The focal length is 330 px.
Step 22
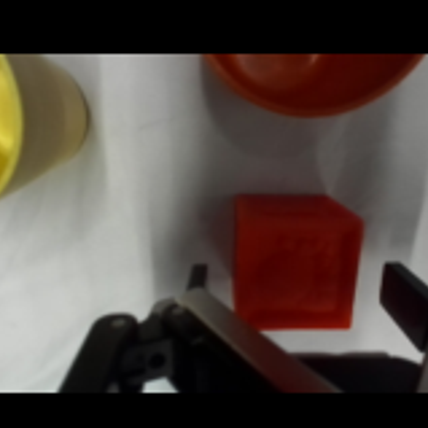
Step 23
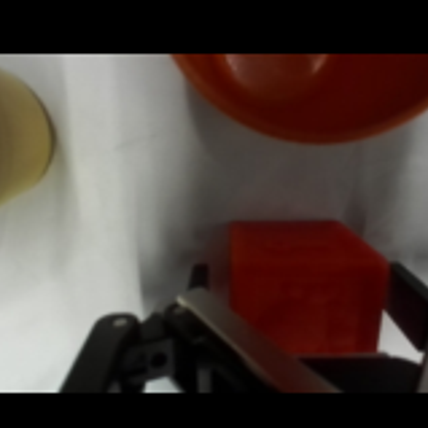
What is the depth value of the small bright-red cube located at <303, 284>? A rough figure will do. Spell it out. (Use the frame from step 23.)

Twelve centimetres

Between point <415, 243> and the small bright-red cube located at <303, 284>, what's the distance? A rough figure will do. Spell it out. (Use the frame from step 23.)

Eight centimetres

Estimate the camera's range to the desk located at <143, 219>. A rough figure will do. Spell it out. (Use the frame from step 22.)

Nineteen centimetres

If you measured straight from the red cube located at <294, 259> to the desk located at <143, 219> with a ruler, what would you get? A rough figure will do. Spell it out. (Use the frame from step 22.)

Nine centimetres

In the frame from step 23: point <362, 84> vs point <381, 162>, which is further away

Point <381, 162>

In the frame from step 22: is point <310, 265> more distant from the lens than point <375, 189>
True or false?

False

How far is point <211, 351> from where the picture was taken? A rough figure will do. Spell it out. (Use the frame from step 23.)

Nine centimetres

